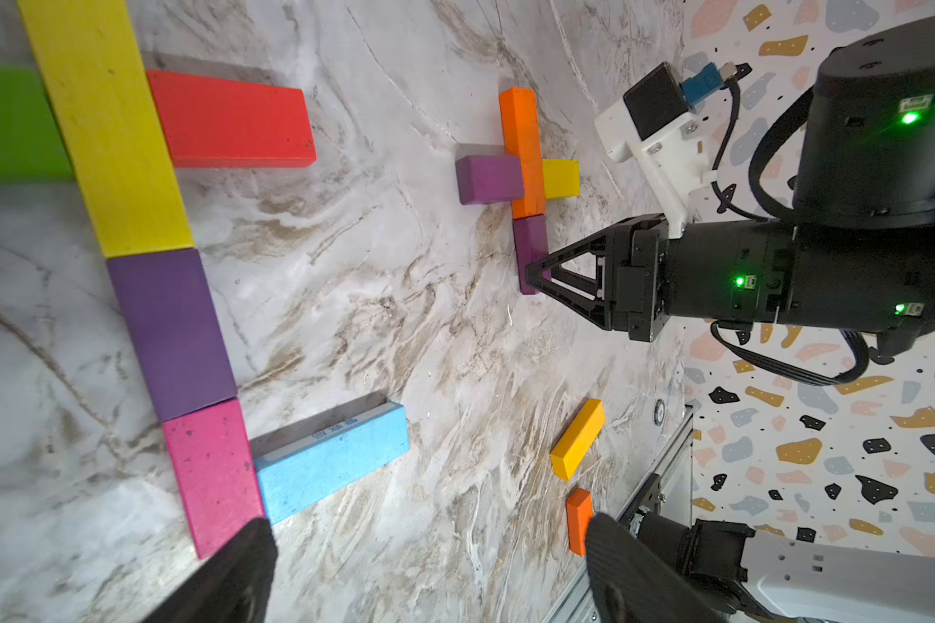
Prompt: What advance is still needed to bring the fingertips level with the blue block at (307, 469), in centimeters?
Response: 6.9 cm

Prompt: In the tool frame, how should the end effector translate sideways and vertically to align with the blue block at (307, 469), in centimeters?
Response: 6.2 cm left, 5.2 cm down

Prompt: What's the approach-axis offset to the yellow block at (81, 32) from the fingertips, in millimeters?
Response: 87 mm

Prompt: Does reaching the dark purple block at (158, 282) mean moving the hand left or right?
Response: Left

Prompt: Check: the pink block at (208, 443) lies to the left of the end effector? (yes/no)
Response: Yes

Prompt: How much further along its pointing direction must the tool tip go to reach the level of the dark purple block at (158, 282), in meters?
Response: 0.067 m

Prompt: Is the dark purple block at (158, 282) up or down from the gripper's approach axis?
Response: Up

